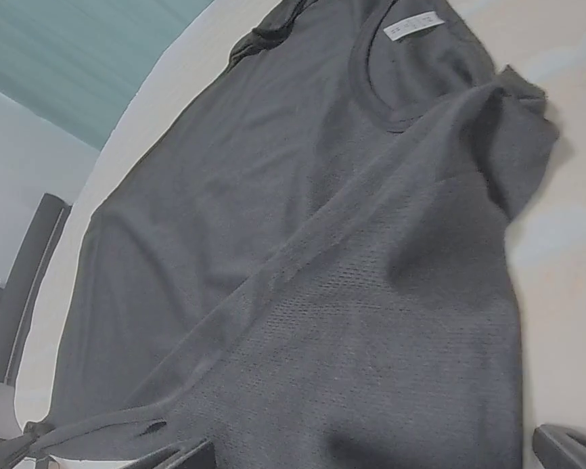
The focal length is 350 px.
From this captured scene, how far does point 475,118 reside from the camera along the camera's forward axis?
0.11 meters

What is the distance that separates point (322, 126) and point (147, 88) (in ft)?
3.45

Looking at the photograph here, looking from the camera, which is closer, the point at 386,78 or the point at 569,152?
the point at 569,152

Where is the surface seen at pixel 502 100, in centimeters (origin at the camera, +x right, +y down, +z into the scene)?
(7.4, -5.1, 11.0)

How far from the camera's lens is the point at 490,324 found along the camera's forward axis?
0.09 m

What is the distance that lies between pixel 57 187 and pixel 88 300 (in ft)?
7.50

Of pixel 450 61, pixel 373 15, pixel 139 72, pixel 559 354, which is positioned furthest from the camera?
pixel 139 72

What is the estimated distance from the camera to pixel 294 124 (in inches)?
9.17

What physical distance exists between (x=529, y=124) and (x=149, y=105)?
87.2 cm

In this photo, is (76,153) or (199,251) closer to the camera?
(199,251)

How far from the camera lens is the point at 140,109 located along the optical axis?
922mm

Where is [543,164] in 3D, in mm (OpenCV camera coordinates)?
(84, -26, 100)

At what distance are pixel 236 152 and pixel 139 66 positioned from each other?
6.710 ft

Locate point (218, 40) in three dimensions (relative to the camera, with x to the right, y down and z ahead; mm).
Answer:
(-146, -352, 611)

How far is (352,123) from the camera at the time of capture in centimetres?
18.2

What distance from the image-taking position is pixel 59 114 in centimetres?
220.0

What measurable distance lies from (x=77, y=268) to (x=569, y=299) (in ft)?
2.18

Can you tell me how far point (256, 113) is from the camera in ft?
0.94

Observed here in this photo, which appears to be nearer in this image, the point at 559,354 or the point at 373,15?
the point at 559,354

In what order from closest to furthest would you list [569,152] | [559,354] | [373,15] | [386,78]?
[559,354] < [569,152] < [386,78] < [373,15]

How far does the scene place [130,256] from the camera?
0.36 metres

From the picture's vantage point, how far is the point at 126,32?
5.596ft

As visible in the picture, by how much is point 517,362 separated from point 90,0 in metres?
2.21
